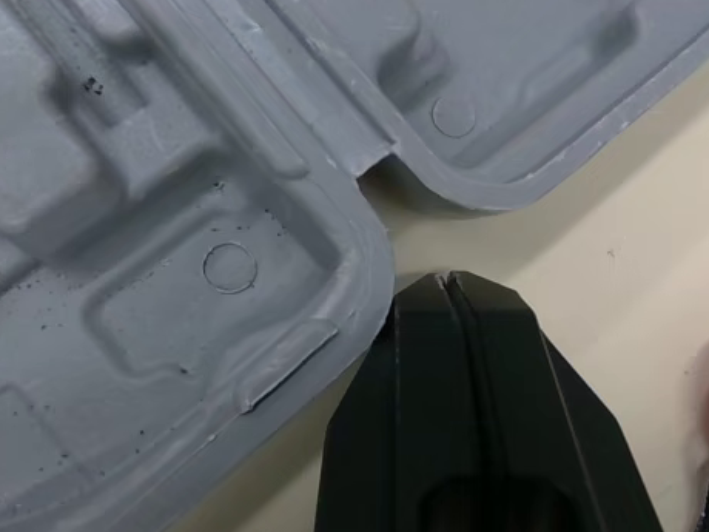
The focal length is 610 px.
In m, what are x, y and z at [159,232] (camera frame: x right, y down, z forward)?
(-0.029, -0.005, 0.094)

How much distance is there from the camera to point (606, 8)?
0.117m

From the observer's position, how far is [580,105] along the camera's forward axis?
0.096 meters

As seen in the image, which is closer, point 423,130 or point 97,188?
point 97,188

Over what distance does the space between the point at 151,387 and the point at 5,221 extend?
1.22 inches

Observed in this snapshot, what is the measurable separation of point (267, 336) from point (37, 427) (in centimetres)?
3.7

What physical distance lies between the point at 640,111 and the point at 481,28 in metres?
0.036

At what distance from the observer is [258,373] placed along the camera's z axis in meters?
0.078

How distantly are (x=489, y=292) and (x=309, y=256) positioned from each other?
0.029 metres

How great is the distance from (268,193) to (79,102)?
0.030m

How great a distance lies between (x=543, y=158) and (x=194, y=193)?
2.17 inches

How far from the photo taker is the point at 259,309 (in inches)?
3.86

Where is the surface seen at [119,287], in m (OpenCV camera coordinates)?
(-0.035, 0.003, 0.094)

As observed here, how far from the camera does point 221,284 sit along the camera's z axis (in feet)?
0.323

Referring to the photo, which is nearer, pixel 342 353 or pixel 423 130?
pixel 342 353

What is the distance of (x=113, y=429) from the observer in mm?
92

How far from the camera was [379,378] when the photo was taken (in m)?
0.075

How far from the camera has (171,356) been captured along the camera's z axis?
9.6 cm

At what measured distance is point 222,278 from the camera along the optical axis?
9.9 centimetres

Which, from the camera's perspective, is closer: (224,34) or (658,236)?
(224,34)

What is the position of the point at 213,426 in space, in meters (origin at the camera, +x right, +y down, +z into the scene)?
(-0.017, 0.020, 0.077)
